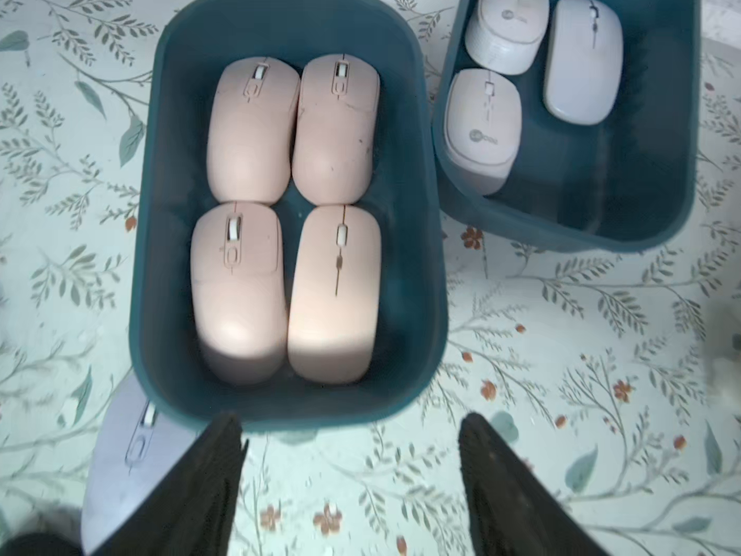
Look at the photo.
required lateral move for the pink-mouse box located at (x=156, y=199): Left
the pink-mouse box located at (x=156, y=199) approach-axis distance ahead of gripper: 133 mm
